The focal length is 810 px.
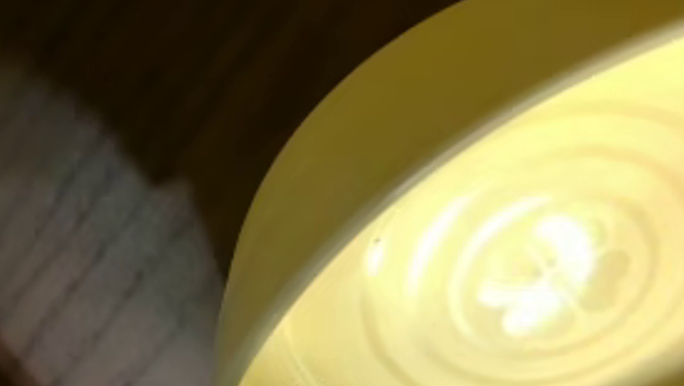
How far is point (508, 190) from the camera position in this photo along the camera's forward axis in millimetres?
120

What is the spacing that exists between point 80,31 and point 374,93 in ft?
0.124

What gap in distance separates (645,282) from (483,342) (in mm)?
26

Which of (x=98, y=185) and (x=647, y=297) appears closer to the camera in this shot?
(x=98, y=185)

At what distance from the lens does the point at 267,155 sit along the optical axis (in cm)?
11.3

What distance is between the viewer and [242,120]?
10.9 cm

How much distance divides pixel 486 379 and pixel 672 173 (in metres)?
0.043

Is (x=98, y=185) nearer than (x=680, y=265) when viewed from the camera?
Yes

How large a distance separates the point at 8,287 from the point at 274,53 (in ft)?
0.176

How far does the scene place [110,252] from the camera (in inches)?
4.57

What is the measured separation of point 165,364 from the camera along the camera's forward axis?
13.0cm

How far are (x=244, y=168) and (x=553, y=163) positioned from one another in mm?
43

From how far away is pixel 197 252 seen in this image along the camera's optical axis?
119 millimetres

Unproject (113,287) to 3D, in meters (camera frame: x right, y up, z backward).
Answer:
(-0.035, -0.014, -0.120)

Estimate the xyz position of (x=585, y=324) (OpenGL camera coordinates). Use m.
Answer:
(0.037, -0.021, -0.137)

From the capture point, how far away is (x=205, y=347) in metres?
0.129

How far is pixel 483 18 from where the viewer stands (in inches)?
4.08

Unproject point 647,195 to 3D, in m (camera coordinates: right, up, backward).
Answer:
(0.043, 0.000, -0.127)

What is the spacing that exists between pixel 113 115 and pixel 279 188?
0.080ft

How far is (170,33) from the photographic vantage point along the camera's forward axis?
101 mm
